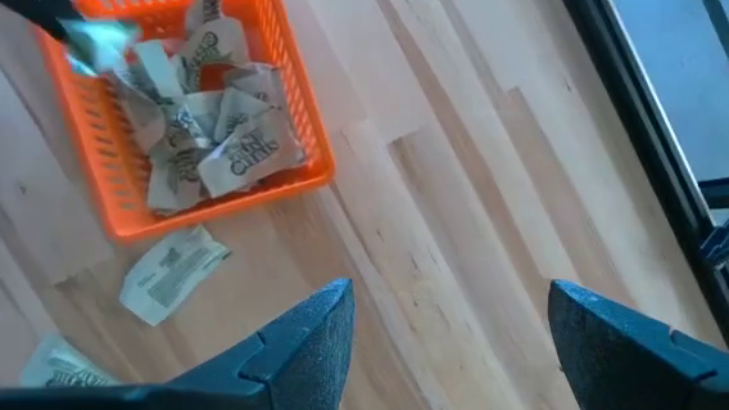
Query: Is the pale sachet at pixel (x=58, y=368) lost if only the right half of the frame is kept?
Result: yes
Query: Would an arrow drawn from the gripper pointing toward the pale sachet at pixel (x=58, y=368) aim to the left or right?
Result: left
Query: If the left and right halves of the photo were swapped, would the part of the orange bin at pixel (x=116, y=163) end up in the right half?
Result: yes
